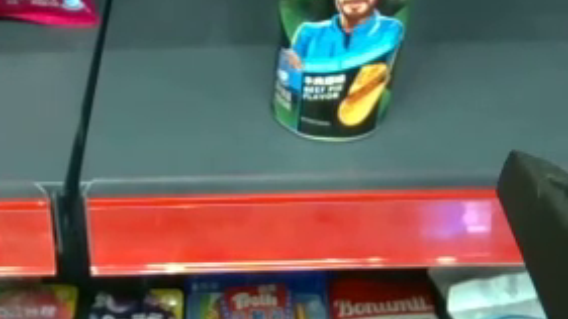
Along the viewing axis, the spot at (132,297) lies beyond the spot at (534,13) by 23 cm.
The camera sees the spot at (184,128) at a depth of 36 cm.
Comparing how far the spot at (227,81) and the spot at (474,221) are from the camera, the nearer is the spot at (474,221).
